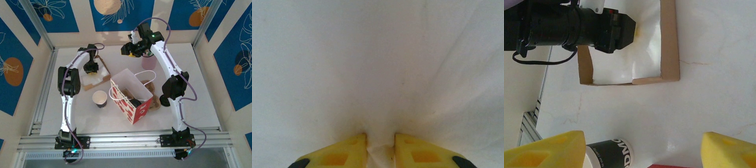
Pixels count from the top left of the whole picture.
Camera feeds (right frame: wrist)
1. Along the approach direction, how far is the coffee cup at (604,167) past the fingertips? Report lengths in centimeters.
14.6 cm.
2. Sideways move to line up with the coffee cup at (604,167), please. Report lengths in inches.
Left by 2.5 in.
